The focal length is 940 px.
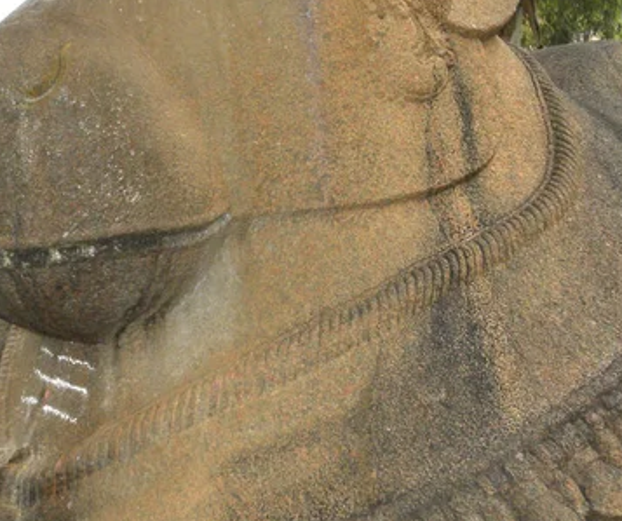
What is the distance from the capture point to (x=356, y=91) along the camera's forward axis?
3.89 ft

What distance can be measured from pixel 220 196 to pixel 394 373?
302 millimetres

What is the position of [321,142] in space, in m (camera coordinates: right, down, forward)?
(0.01, -0.15, 1.18)

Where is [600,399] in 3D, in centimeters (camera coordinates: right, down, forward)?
(34, 17, 112)

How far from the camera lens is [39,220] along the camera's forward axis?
1.05m

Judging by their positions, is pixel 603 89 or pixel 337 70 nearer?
pixel 337 70

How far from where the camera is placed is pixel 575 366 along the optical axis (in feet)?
3.77

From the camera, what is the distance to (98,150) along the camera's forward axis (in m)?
1.05

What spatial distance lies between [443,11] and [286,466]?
2.04 ft

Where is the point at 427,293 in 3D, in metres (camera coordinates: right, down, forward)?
(0.14, 0.04, 1.17)

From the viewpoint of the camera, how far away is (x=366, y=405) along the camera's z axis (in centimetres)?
111

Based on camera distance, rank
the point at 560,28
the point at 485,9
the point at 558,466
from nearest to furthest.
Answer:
the point at 558,466 → the point at 485,9 → the point at 560,28

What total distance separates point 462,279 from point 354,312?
0.15 metres

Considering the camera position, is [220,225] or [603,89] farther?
[603,89]

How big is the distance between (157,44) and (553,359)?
614mm

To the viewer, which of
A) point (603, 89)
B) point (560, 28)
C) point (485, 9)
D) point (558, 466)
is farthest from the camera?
point (560, 28)

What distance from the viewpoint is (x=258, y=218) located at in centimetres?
119

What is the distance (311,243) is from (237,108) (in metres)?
0.19

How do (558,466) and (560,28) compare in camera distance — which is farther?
(560,28)

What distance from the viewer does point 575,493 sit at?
104 cm

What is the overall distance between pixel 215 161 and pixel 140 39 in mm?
170

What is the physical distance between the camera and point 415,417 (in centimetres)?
111

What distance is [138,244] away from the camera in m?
1.09
